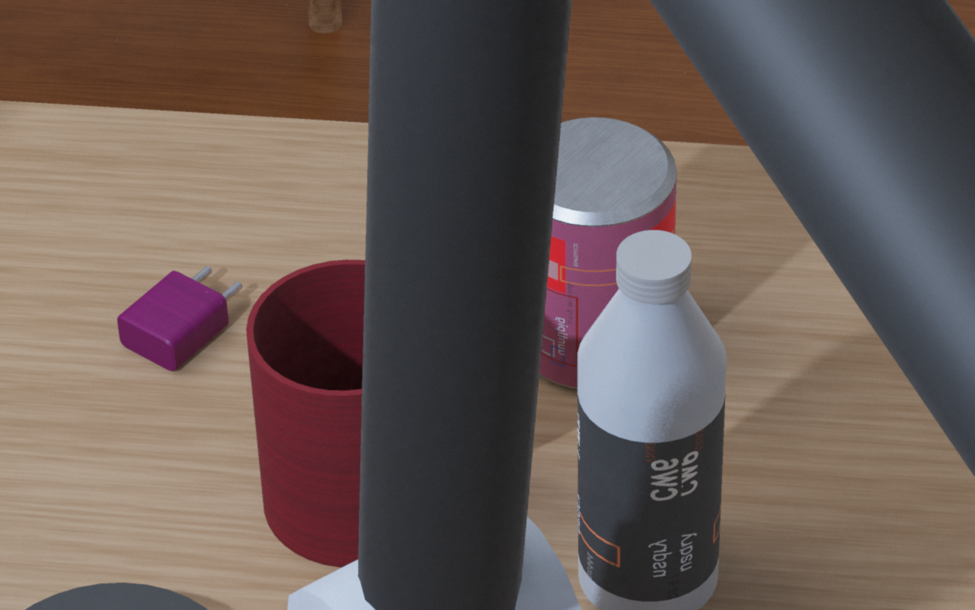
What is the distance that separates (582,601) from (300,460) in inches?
5.45

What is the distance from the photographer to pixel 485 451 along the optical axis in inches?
43.80

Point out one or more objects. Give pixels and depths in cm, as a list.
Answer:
- plug [175,319]: 151.4 cm

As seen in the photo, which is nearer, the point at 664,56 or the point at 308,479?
the point at 308,479

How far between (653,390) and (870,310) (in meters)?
0.523

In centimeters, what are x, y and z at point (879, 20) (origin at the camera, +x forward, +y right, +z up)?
(78.1, 9.5, 6.9)

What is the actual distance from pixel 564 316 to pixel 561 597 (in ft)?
0.891

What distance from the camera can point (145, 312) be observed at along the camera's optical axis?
1.518m

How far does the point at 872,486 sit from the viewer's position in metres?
1.454

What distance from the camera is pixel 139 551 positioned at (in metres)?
1.434

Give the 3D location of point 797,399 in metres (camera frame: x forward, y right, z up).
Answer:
(1.496, 0.143, -0.044)

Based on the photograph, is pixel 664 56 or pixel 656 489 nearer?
pixel 656 489

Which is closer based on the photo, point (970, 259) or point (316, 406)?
point (970, 259)

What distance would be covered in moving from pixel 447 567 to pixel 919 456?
0.375 metres

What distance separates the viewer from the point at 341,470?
4.535 feet

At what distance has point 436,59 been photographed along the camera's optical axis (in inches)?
38.25

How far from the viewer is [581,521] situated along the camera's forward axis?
138.3cm

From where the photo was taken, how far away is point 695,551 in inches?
54.09
